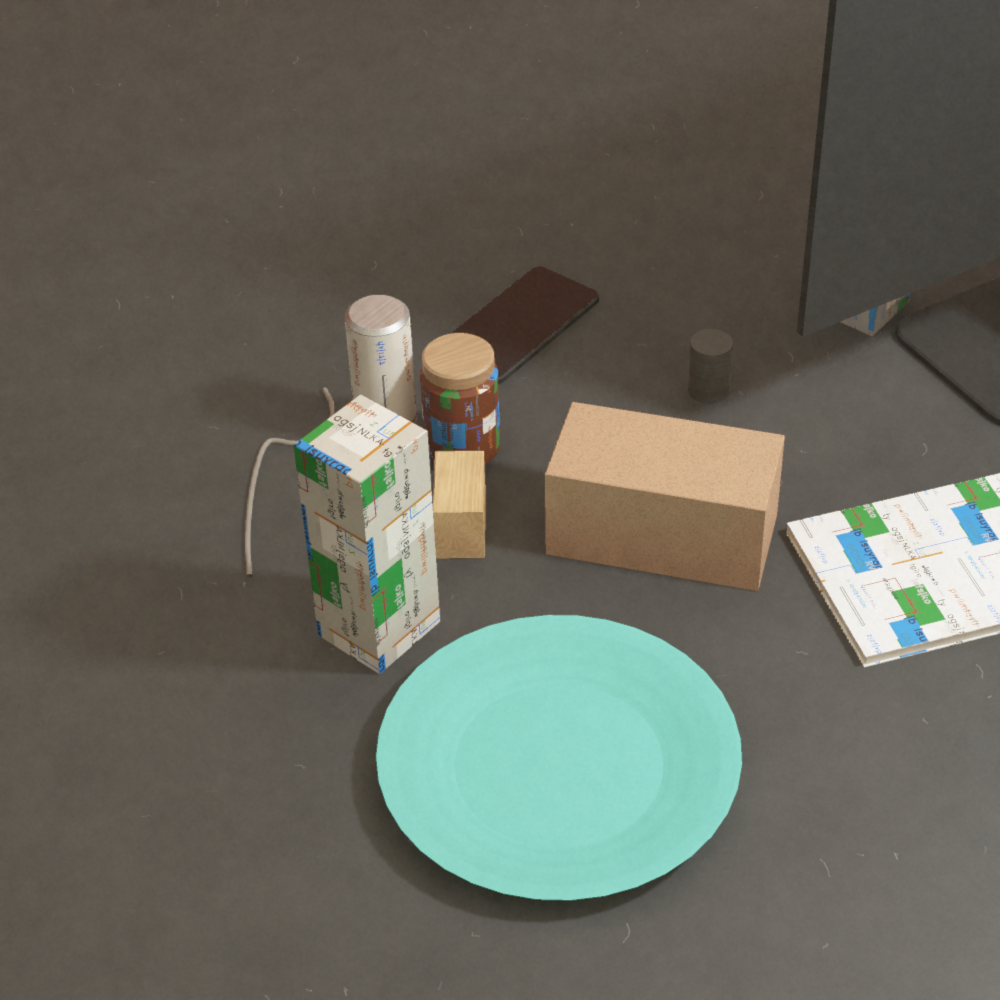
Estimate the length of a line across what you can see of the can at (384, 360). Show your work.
True size ≈ 5.3 cm
Edge pixels: (349, 363), (412, 359)
Size in the image = √((412 − 349)² + (363 − 359)²) = 63 px
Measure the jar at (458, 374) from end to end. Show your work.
True size ≈ 9.7 cm
Edge pixels: (457, 333), (461, 450)
Size in the image = √((461 − 457)² + (450 − 333)²) = 117 px
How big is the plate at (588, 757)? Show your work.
True size ≈ 26.1 cm
Edge pixels: (376, 757), (741, 757)
Size in the image = 741 − 376 = 365 px
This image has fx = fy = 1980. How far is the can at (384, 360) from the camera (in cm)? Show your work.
Depth = focal length × true size ÷ size in the image = 1980 × 5.3 ÷ 63 = 166.6 cm
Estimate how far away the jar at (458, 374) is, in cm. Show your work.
Depth = focal length × true size ÷ size in the image = 1980 × 9.7 ÷ 117 = 164.2 cm
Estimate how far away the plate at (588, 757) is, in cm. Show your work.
Depth = focal length × true size ÷ size in the image = 1980 × 26.1 ÷ 365 = 141.6 cm
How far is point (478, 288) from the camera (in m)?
1.855
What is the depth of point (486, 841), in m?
1.382
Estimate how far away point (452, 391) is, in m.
1.610
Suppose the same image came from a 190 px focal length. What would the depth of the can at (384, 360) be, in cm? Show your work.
Depth = focal length × true size ÷ size in the image = 190 × 5.3 ÷ 63 = 16.0 cm
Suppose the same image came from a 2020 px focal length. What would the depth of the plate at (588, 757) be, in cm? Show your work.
Depth = focal length × true size ÷ size in the image = 2020 × 26.1 ÷ 365 = 144.4 cm
